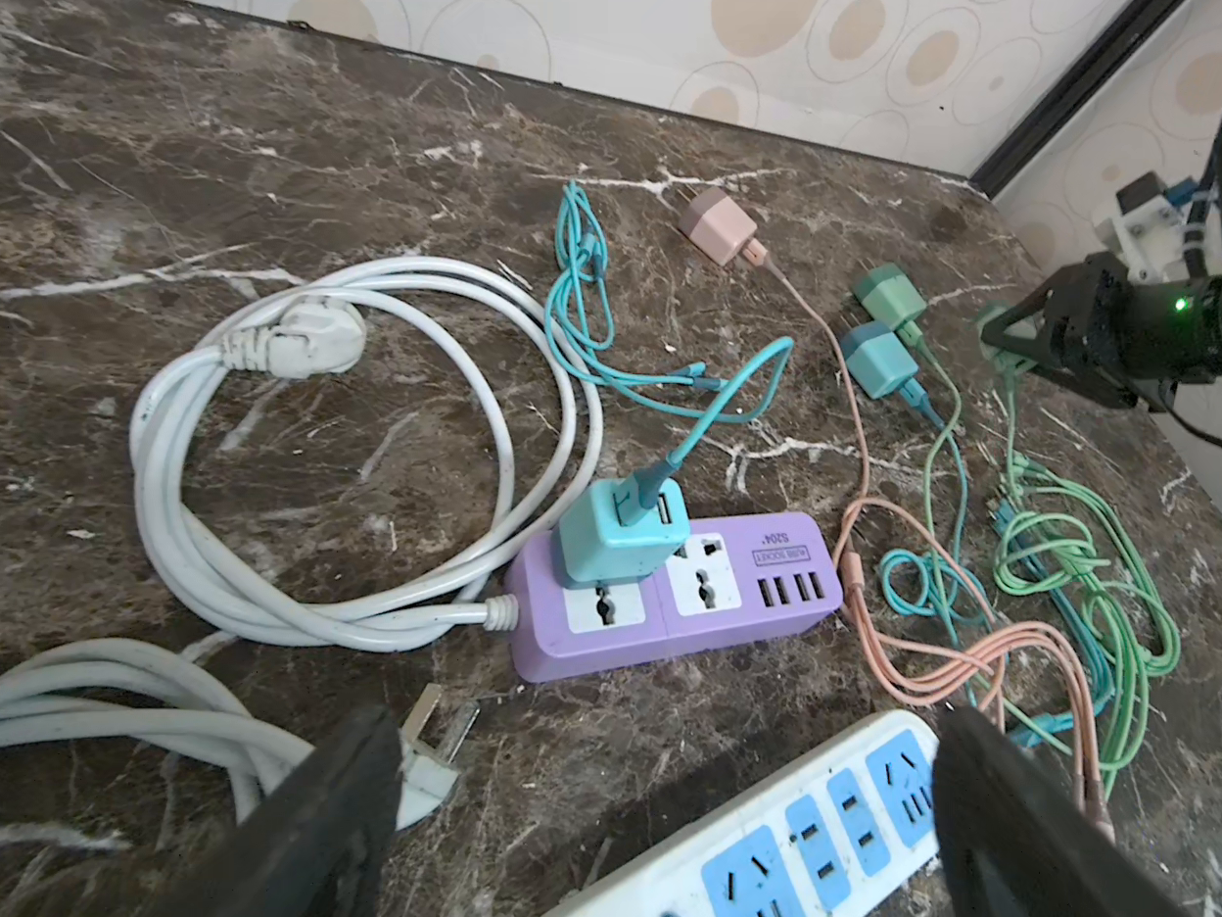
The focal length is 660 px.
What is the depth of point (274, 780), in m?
0.20
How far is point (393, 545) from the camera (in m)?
0.28
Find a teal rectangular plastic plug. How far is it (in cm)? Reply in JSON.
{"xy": [610, 548], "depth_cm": 23.8}
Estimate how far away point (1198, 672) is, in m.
0.46
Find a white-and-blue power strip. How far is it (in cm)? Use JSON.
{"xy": [780, 870], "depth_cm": 24.4}
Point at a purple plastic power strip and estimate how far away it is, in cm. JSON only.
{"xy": [747, 584], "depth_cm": 30.6}
